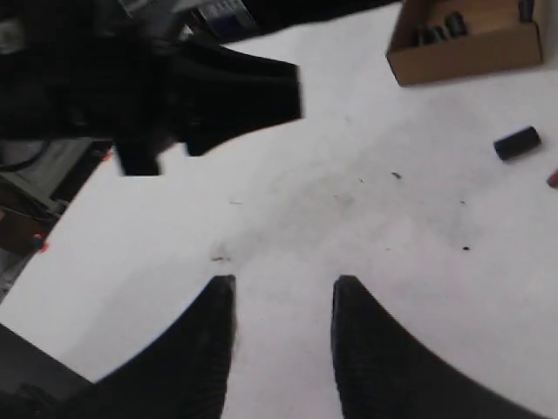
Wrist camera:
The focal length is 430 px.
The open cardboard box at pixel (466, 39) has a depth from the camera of forty-five centimetres.
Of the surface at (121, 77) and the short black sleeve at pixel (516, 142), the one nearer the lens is the surface at (121, 77).
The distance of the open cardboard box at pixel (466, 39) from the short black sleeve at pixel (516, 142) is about thirteen centimetres.
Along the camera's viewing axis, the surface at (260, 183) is fifty-seven centimetres out.
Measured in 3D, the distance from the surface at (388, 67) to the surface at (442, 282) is thirty-three centimetres.
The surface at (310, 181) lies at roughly fifty-two centimetres from the camera.
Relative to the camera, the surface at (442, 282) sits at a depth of thirty-six centimetres.
